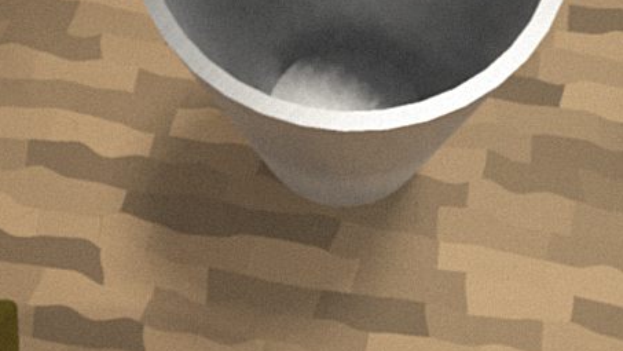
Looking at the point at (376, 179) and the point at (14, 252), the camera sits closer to the point at (376, 179).
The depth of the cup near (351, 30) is 20.0 cm.
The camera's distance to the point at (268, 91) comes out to 20.2 cm.
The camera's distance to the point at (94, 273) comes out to 19.6 cm.
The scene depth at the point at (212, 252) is 19.6 cm.
